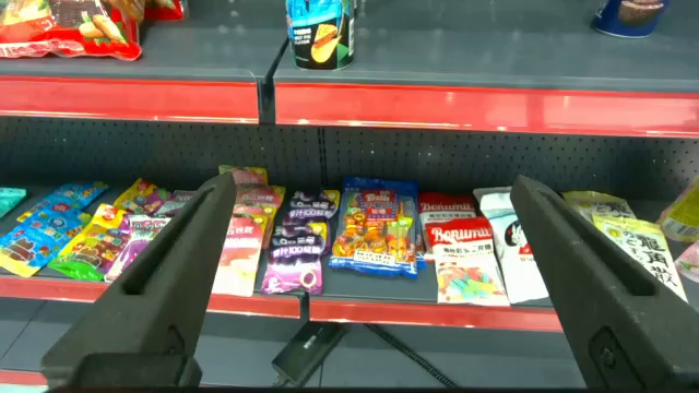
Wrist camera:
How far does the camera sit from the spot at (x=587, y=55)?
A) 1014 millimeters B) 389 millimeters C) 628 millimeters
Answer: B) 389 millimeters
How much distance separates the camera from the spot at (x=298, y=238)?
A) 1445 millimeters B) 726 millimeters
Answer: B) 726 millimeters
What is the depth value of the spot at (x=667, y=147)?
A) 1535 millimeters B) 6673 millimeters C) 3200 millimeters D) 736 millimeters
Answer: D) 736 millimeters
Figure out whether the spot at (x=606, y=73) or the spot at (x=324, y=188) is nearer the camera.
A) the spot at (x=606, y=73) B) the spot at (x=324, y=188)
Answer: A) the spot at (x=606, y=73)
Estimate the real-world distance between the spot at (x=49, y=61) and the spot at (x=324, y=188).
A) 1110 millimeters B) 261 millimeters C) 538 millimeters
Answer: C) 538 millimeters
Estimate the distance between the camera and the spot at (x=49, y=61).
A) 201 millimeters B) 395 millimeters
Answer: B) 395 millimeters
